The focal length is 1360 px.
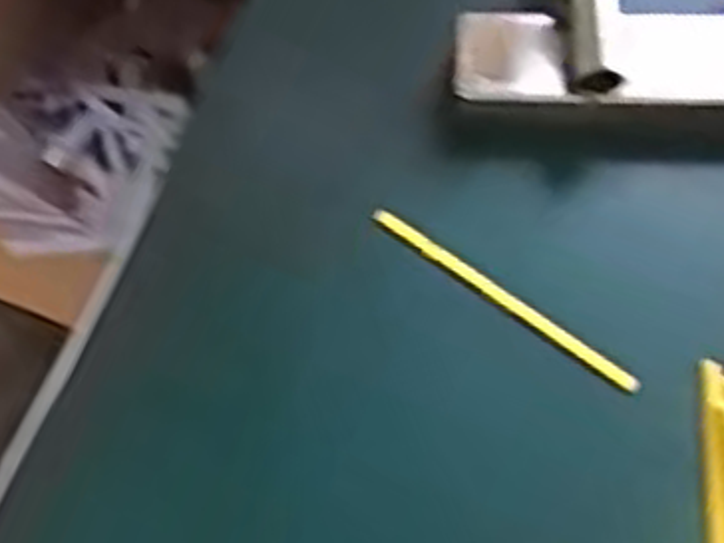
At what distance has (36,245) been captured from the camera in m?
0.968

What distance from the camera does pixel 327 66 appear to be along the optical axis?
0.539 m

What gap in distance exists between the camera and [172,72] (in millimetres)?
1163

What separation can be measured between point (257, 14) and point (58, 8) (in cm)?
64.9

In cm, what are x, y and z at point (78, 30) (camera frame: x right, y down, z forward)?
(-24.7, -21.0, 115.7)

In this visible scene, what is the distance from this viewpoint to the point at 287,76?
53.8cm

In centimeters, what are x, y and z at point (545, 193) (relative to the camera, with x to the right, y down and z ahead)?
(7.0, -3.0, 53.3)

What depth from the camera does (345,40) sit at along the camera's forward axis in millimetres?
547

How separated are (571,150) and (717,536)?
155 mm

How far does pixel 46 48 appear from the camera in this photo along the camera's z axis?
1.161m

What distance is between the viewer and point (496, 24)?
1.698 ft

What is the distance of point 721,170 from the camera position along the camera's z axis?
549mm

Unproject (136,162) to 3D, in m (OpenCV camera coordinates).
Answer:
(-0.184, -0.089, 1.090)

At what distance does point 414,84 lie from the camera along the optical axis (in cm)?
53.9
